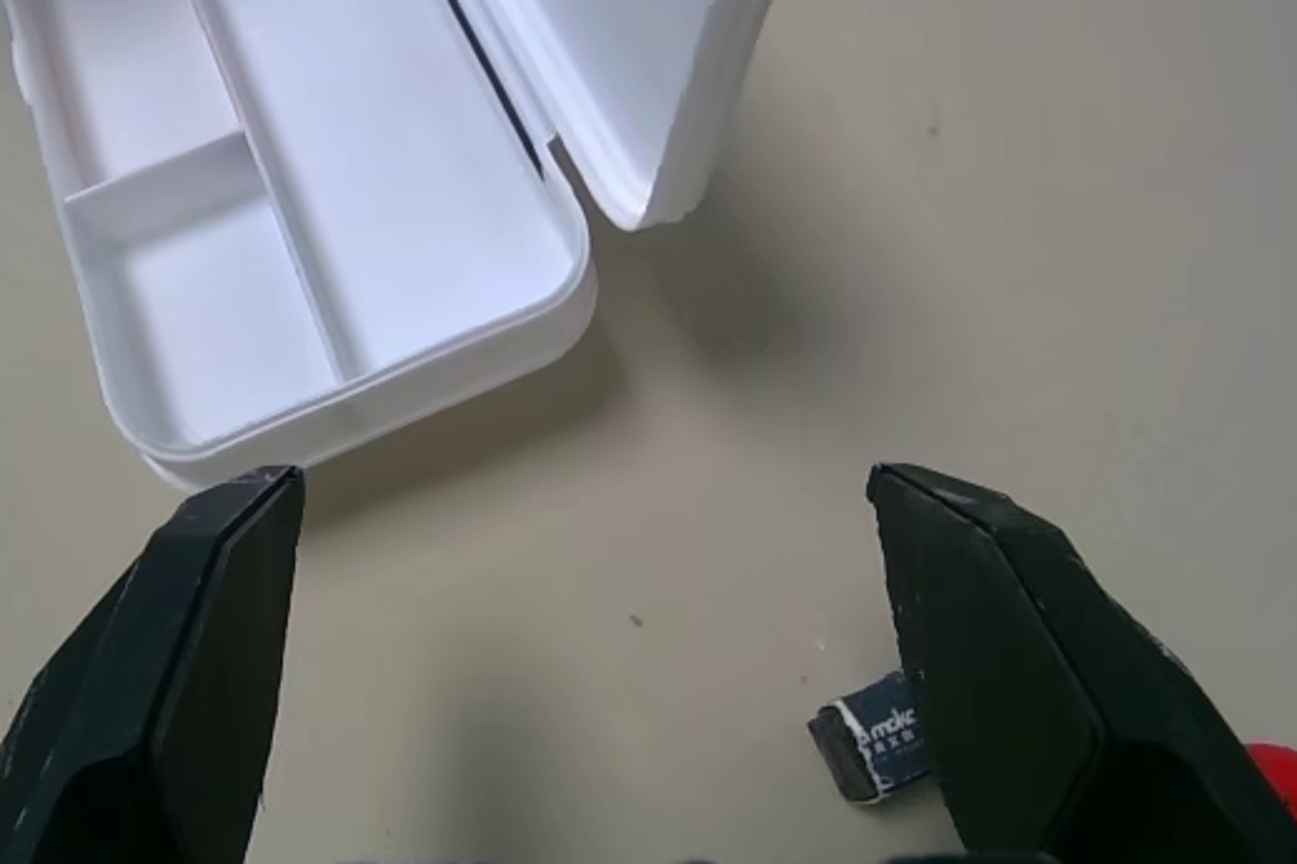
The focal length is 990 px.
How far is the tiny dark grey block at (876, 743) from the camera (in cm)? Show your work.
Physical span ≈ 1.5 cm
Edges: (852, 694), (898, 789)
Apparent span = √((898 - 852)² + (789 - 694)²) = 106 px
Distance = focal length × physical span / apparent span = 990 × 1.5 / 106 = 14.0 cm
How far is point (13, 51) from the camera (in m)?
0.236
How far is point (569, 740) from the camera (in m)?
0.162
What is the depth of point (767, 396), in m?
0.187
